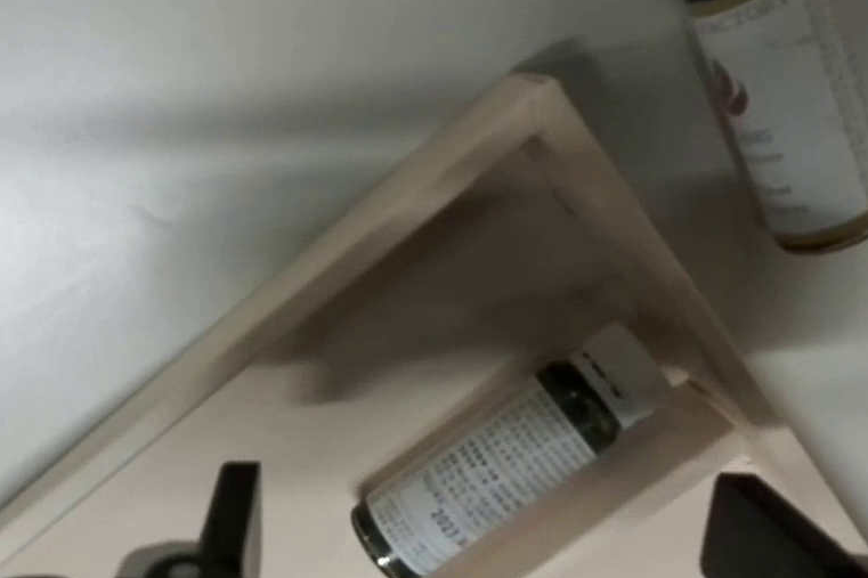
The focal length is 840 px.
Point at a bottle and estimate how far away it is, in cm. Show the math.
Pixel: (542, 434)
Edge pixels: (369, 556), (650, 355)
Apparent size = sqrt((650 - 369)^2 + (556 - 355)^2) = 345 px
True size ≈ 8.0 cm
Depth = focal length * true size / apparent size = 840 * 8.0 / 345 = 19.5 cm
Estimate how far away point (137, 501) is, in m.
0.21
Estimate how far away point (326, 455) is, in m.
0.21
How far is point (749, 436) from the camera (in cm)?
20.0
